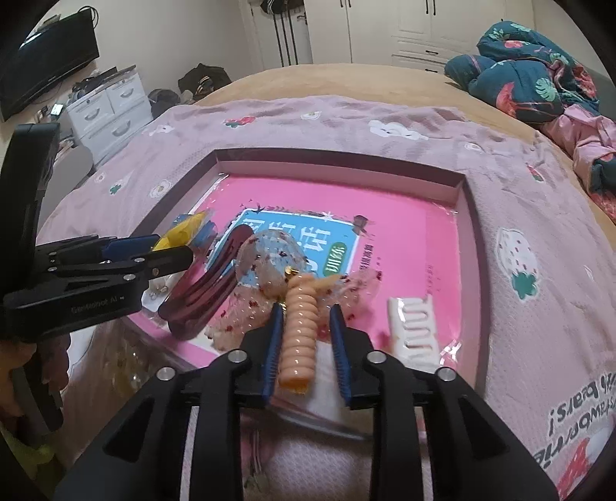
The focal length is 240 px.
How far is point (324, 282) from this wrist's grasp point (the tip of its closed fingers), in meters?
0.02

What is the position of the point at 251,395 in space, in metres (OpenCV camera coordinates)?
(-0.016, 0.043, 0.060)

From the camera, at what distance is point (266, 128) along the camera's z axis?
0.36 meters

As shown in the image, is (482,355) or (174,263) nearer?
(482,355)

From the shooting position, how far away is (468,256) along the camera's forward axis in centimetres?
15.9

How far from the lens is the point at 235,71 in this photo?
2.16 meters

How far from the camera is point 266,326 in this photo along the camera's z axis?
3.97 inches

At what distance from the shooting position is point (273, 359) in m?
0.08

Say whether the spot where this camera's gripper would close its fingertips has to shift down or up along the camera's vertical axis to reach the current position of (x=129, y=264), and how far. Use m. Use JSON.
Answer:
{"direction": "up", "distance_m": 0.030}

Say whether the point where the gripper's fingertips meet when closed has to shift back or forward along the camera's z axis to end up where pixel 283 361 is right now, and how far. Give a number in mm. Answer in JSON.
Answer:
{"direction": "back", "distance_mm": 31}

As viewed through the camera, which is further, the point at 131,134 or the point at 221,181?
the point at 131,134

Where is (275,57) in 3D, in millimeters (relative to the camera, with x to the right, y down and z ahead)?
(-391, -2543, 2282)

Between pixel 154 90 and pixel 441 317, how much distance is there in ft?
6.52

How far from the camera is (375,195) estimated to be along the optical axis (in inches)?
9.17

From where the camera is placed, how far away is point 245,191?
266mm

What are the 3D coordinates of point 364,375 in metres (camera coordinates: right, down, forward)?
(0.020, 0.040, 0.069)

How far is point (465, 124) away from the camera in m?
0.33

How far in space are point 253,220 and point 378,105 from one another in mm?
360

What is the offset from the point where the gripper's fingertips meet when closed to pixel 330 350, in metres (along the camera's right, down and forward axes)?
(0.011, 0.013, -0.017)

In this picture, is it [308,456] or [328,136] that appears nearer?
[308,456]

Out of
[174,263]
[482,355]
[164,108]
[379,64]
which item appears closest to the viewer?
[482,355]

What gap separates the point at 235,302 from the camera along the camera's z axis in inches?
5.67

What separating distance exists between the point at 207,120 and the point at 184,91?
1630mm

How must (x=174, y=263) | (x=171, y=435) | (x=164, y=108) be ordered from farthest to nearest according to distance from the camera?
(x=164, y=108)
(x=174, y=263)
(x=171, y=435)

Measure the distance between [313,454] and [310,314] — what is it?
3.58 inches

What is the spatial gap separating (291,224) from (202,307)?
4.22 inches

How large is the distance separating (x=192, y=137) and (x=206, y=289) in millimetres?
368
